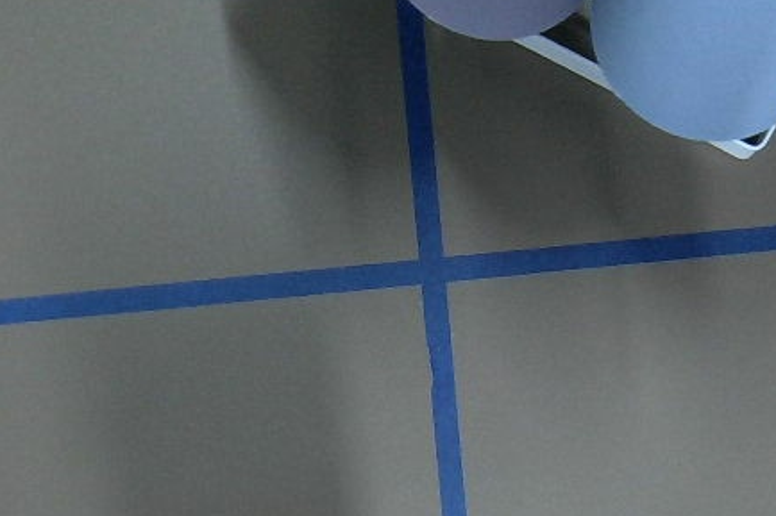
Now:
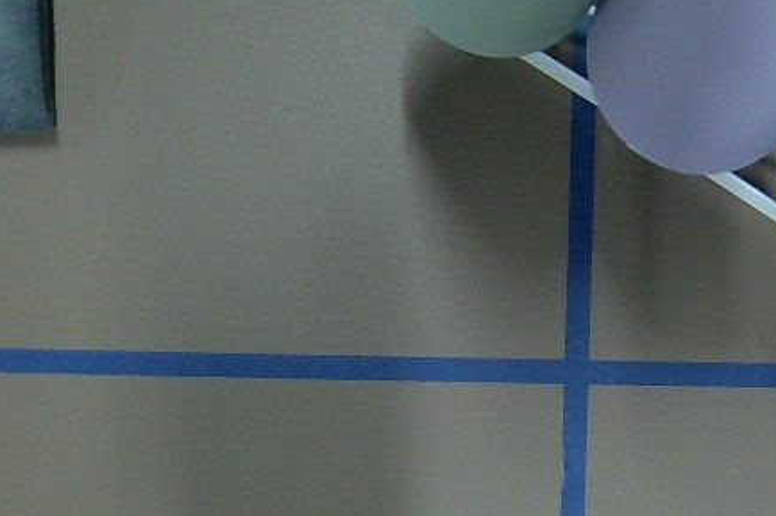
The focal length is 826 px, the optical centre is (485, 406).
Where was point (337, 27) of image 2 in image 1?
out of view
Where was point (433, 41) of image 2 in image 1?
out of view
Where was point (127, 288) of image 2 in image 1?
out of view
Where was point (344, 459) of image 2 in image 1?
[209, 385]
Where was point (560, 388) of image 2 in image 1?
[418, 289]
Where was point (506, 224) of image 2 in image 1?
[343, 126]
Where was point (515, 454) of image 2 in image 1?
[381, 360]
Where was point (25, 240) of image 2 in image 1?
out of view
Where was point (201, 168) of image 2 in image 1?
[25, 105]
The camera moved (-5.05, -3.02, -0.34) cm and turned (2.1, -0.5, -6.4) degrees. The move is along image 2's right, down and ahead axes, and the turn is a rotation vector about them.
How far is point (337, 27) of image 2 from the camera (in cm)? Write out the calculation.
In image 1: out of view, so can't triangulate
Depth by eye ≈ 33.8 cm
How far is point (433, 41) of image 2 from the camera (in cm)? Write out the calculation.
In image 1: out of view, so can't triangulate
Depth by eye ≈ 33.8 cm
